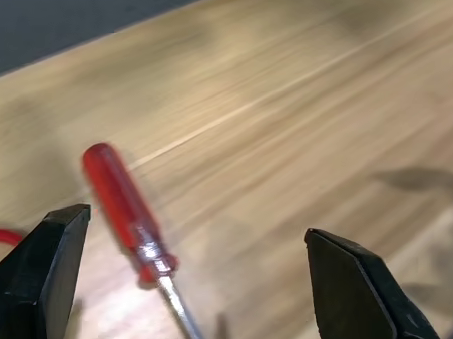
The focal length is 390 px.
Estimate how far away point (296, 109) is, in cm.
27.6
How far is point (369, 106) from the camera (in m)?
0.28
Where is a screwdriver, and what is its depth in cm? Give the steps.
Position in the image: (134, 224)
Edges: (133, 258), (163, 242)
Apparent span = √((163 - 133)² + (258 - 242)²) = 34 px
Actual span ≈ 1.9 cm
Depth = focal length · actual span / apparent span = 390 · 1.9 / 34 = 21.8 cm
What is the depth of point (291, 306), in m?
0.22
